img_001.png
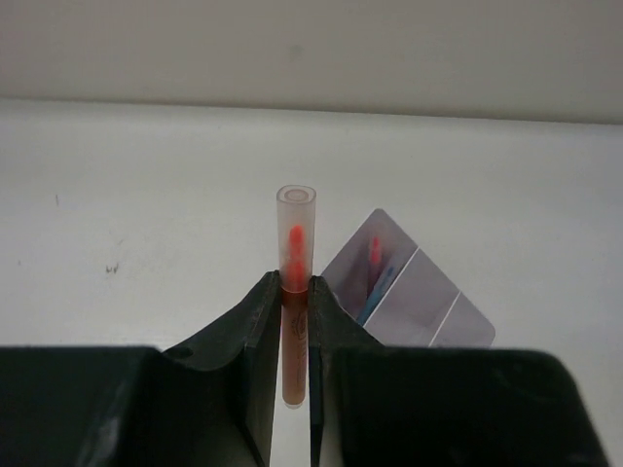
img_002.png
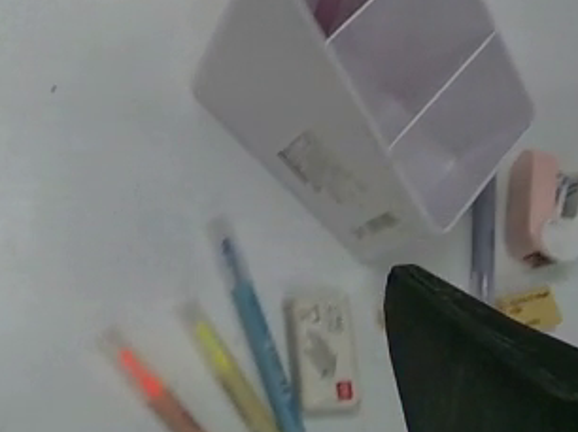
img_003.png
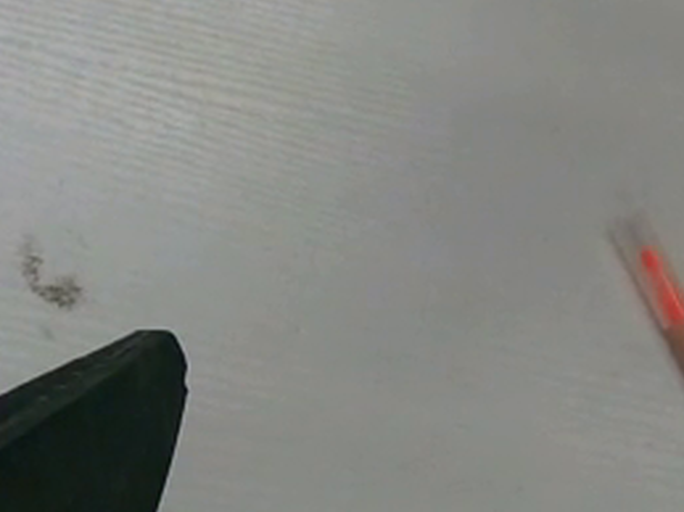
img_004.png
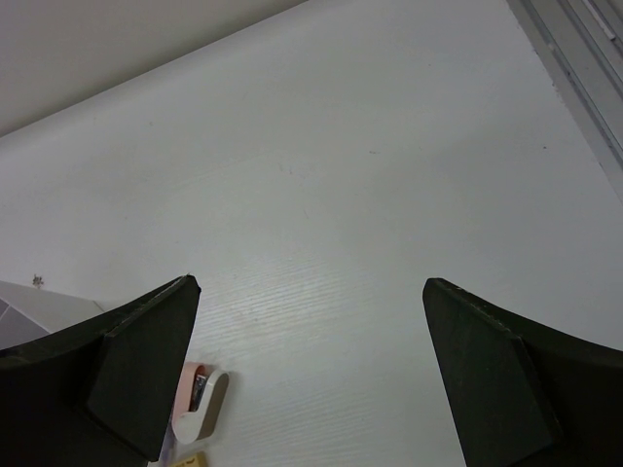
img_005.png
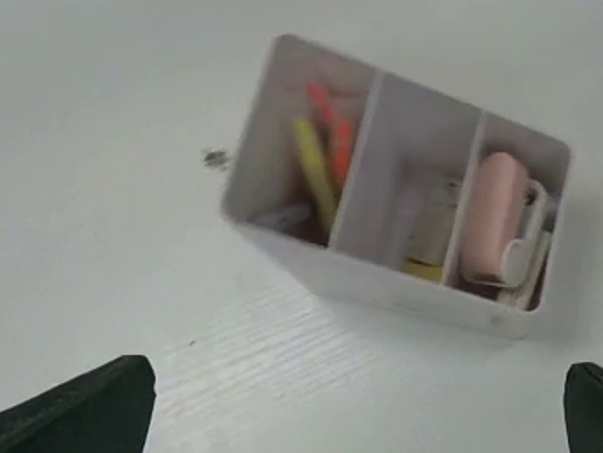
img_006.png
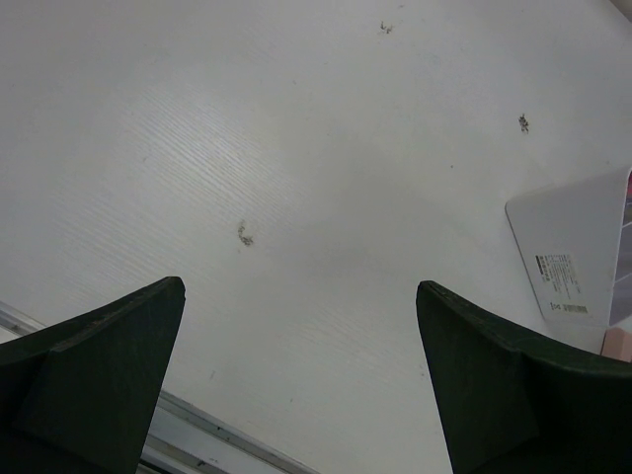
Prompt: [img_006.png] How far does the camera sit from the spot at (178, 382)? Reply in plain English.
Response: Roughly 12.0 inches from the viewpoint.

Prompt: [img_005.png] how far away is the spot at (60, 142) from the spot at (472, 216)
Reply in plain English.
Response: About 12.0 inches apart.

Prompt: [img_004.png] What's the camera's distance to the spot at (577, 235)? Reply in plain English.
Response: The depth is 12.2 inches.

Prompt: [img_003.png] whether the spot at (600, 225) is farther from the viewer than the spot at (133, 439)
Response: Yes

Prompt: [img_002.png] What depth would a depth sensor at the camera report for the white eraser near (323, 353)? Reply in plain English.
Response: Roughly 14.4 inches.

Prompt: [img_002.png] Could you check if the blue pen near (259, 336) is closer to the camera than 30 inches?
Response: Yes

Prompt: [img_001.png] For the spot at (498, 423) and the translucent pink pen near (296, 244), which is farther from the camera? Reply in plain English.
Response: The translucent pink pen near (296, 244), by depth.

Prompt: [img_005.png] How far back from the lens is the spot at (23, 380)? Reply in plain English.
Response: It's 17.7 inches away.

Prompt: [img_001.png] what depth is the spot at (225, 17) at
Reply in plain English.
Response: About 18.8 inches.

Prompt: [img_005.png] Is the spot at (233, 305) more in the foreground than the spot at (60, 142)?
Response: Yes

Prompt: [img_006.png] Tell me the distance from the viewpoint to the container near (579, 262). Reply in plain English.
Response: Around 14.3 inches.

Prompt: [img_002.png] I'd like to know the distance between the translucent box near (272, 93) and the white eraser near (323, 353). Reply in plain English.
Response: roughly 5.0 inches

